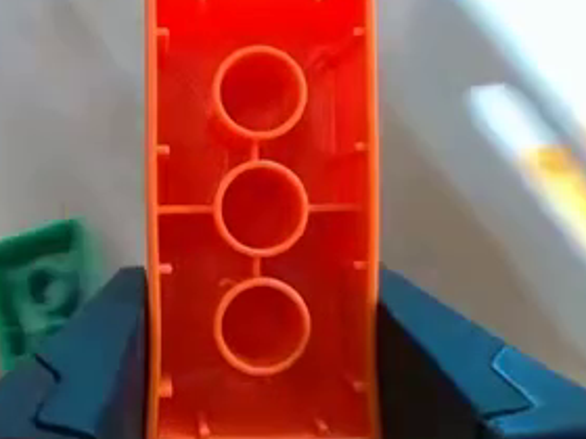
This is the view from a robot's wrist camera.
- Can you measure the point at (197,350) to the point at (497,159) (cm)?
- About 15.8 cm.
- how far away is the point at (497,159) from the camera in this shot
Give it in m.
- About 0.226 m.
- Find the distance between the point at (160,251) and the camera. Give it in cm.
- About 9.3 cm.
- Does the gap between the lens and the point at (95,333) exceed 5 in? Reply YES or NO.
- NO.
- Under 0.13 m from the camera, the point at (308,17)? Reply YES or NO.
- YES.
